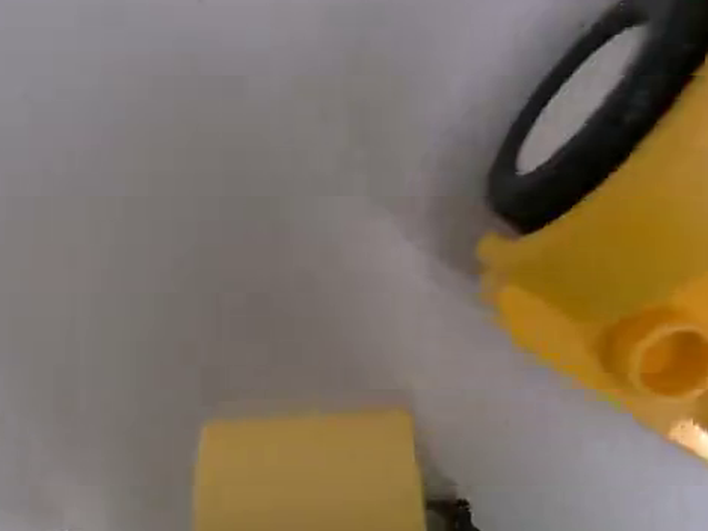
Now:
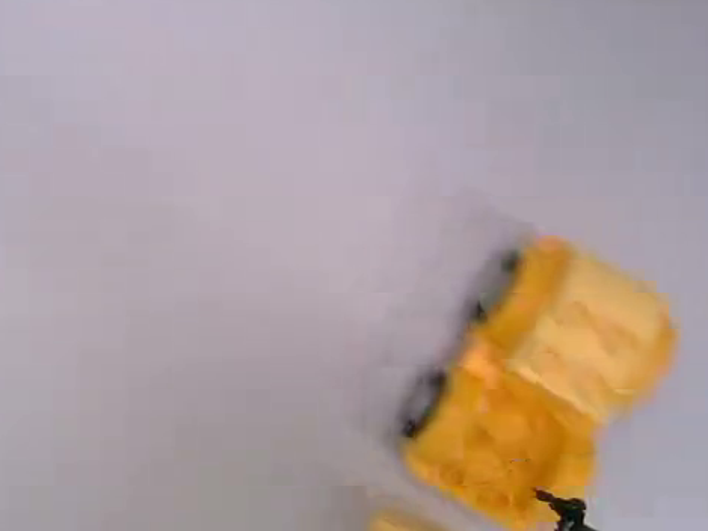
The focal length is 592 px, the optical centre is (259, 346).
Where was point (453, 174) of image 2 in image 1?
out of view
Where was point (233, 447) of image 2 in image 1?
[14, 241]
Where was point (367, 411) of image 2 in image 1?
[380, 144]
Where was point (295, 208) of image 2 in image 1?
out of view
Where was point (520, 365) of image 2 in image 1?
out of view
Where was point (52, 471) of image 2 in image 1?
out of view
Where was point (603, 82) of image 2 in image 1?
out of view
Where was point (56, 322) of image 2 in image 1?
out of view
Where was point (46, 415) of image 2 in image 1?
out of view
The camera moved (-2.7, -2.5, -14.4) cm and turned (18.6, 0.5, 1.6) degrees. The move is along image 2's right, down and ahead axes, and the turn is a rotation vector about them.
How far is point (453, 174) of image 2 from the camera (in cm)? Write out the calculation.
In image 1: out of view, so can't triangulate
Depth by eye ≈ 21.8 cm
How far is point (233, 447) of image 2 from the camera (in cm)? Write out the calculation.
In image 1: (14, 241)
Lens distortion: small
With the camera's turn undone = (14, 241) rotated by (-18.6, -0.5, -1.6) degrees = (8, 442)
Disparity in x = 8 - 233 = -225 px
Pixels from centre = 8 - 259 = -251 px
Depth = (focal length * move right - pixels from centre * move ahead) / disparity = (592 * (-2.7) - (-251) * (-14.4)) / (-225) = (-1598.4 - 3614.4) / (-225) = -5212.8 / (-225) = 23.2 cm
